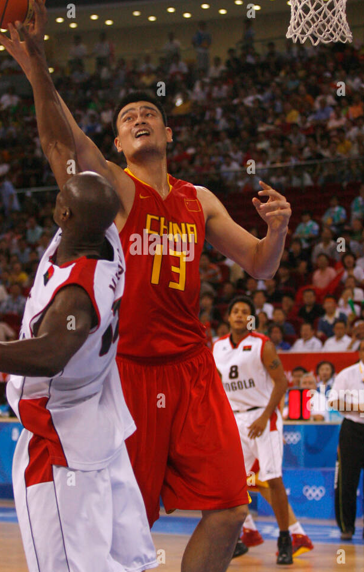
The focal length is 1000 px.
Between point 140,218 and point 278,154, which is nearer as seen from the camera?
point 140,218

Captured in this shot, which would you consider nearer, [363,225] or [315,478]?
[315,478]

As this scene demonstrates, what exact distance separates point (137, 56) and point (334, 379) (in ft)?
47.3

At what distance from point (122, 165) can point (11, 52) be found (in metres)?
15.1

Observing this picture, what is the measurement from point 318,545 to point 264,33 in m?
18.4

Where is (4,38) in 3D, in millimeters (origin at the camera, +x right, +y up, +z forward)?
(-720, 1003, 4013)

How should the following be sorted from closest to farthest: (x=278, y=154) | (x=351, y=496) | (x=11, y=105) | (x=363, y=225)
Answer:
(x=351, y=496) < (x=363, y=225) < (x=278, y=154) < (x=11, y=105)

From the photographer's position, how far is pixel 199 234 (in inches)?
176

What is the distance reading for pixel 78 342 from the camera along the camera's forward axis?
3.05 meters

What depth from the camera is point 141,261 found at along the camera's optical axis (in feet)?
13.8

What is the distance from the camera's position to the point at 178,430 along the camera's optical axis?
4.14 m

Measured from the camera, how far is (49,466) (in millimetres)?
3195

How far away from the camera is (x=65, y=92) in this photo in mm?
23767

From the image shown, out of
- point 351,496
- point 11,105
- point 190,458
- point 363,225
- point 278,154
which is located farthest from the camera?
point 11,105

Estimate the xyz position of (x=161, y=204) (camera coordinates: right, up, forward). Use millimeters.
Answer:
(-90, 363, 4405)

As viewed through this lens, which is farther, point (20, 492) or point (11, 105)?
point (11, 105)

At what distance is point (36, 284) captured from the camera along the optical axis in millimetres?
3376

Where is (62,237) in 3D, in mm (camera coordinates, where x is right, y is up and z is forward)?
(-406, 163, 3358)

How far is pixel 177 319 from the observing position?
4292 mm

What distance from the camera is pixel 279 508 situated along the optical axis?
27.7 ft

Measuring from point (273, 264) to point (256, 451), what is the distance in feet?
15.7

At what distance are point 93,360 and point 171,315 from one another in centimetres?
108

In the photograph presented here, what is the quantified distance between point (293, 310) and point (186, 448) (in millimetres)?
10419
